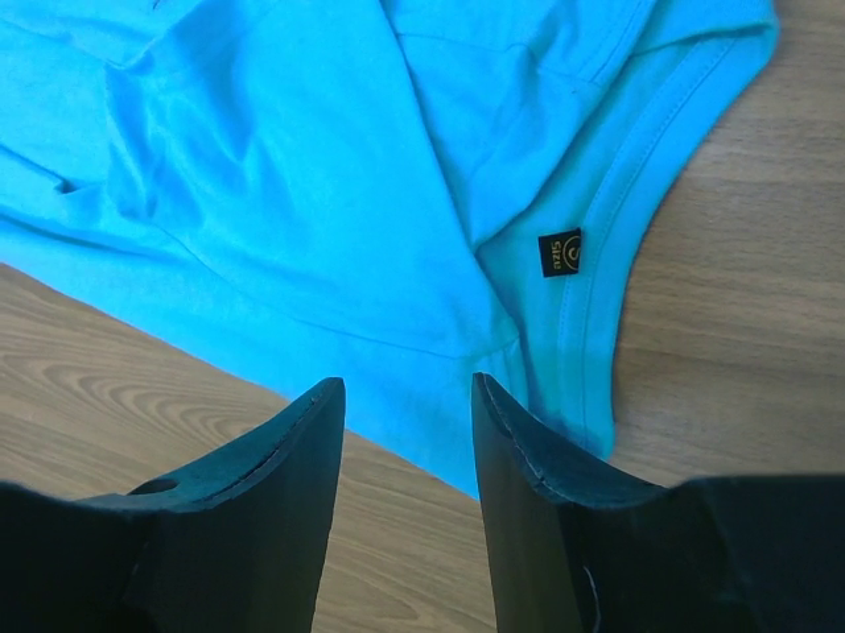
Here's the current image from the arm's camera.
### How far is the small dark label from the closed-fingertip point along each camera axis (x right, y up, z backward)? Report x, y, z in mm, measured from the fingertips.
[59, 48, -55]

